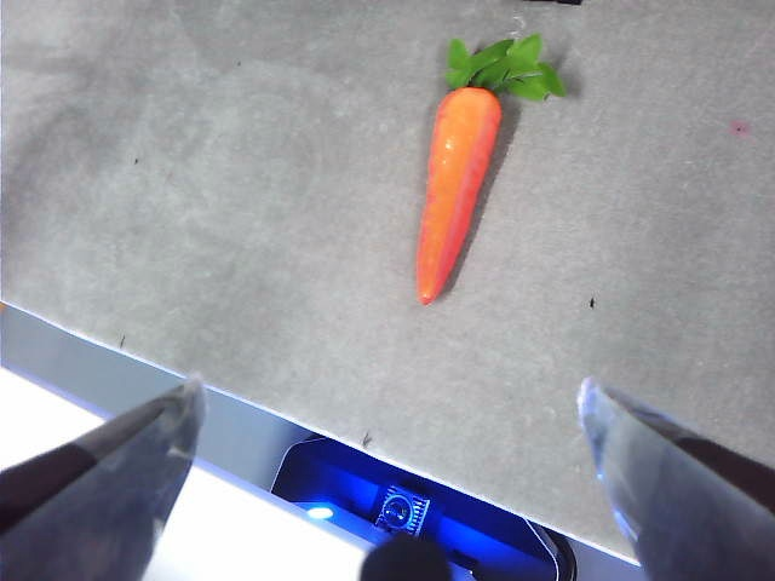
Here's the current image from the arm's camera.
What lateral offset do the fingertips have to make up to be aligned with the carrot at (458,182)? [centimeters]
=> Approximately 4 centimeters to the right.
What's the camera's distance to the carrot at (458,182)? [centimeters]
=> About 34 centimeters.
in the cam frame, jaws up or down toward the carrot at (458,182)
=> Up in the wrist-cam view.
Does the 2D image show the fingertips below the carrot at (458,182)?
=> Yes.
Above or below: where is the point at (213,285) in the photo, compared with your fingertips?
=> In the photo, the point at (213,285) is above the fingertips.
